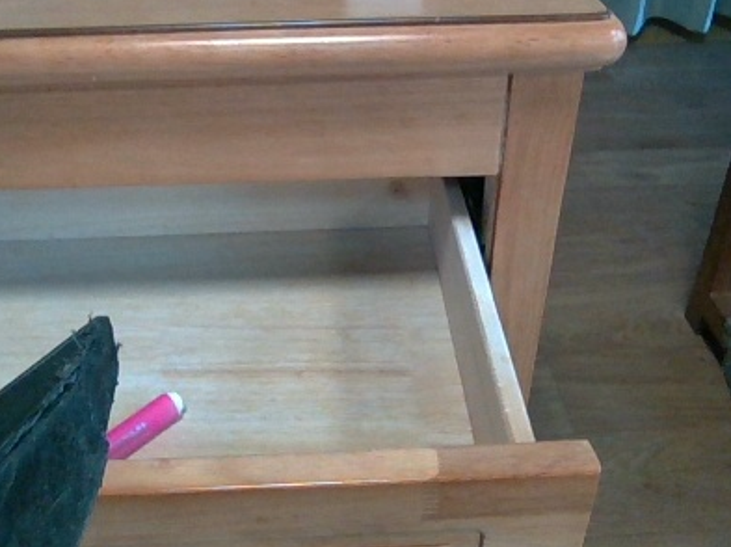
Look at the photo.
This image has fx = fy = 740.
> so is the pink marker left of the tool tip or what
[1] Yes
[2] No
1
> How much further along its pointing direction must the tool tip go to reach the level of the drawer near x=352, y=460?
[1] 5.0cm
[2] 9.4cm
2
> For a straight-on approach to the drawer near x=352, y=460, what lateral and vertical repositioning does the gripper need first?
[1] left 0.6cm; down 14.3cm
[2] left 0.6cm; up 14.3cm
1
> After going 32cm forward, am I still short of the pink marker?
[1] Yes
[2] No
2
